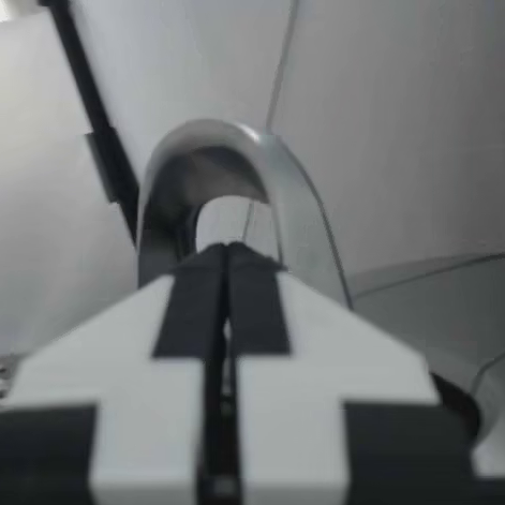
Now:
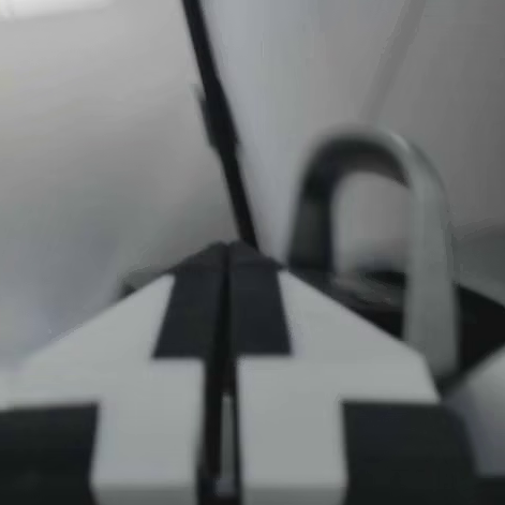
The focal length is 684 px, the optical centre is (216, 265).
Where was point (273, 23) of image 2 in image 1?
[157, 55]
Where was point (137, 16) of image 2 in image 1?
[15, 65]
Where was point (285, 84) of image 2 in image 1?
[177, 122]
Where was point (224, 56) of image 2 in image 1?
[113, 100]
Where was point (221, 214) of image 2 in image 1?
[129, 276]
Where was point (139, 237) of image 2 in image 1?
[38, 310]
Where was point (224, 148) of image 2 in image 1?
[124, 202]
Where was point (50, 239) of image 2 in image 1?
out of view
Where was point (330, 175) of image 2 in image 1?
[179, 207]
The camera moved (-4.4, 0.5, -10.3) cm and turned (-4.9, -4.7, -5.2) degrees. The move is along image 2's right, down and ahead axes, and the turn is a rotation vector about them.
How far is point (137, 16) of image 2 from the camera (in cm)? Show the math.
In image 1: (15, 65)
Lens distortion: small
With the camera's turn undone = (15, 65) rotated by (4.9, 4.7, 5.2) degrees = (91, -11)
Parallax in x = 91 - 137 = -46 px
Pixels from centre = 91 - 216 = -125 px
Depth = (focal length * move right - pixels from centre * move ahead) / parallax = (684 * (-4.4) - (-125) * (-10.3)) / (-46) = (-3009.6 - 1287.5) / (-46) = -4297.1 / (-46) = 93.4 cm
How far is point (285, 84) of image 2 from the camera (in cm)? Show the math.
In image 1: (177, 122)
Lens distortion: small
With the camera's turn undone = (177, 122) rotated by (4.9, 4.7, 5.2) degrees = (249, 59)
Parallax in x = 249 - 285 = -36 px
Pixels from centre = 249 - 216 = 33 px
Depth = (focal length * move right - pixels from centre * move ahead) / parallax = (684 * (-4.4) - 33 * (-10.3)) / (-36) = (-3009.6 - (-339.9)) / (-36) = -2669.7 / (-36) = 74.2 cm
